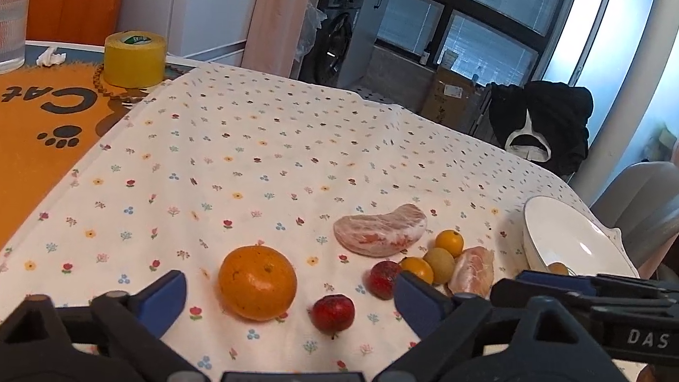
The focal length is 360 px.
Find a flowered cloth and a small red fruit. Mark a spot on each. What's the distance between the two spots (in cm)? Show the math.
Flowered cloth: pixel (276, 157), depth ≈ 33.3 cm
Small red fruit: pixel (333, 313), depth ≈ 19.0 cm
Offset in the image plane ≈ 10.5 cm
Depth offset = 33.3 − 19.0 = 14.3 cm
Straight-line distance = √(offset in the image plane² + depth offset²) = √(10.5² + 14.3²) = 17.7 cm
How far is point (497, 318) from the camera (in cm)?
8.3
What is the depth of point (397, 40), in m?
2.60
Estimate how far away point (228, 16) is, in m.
0.97
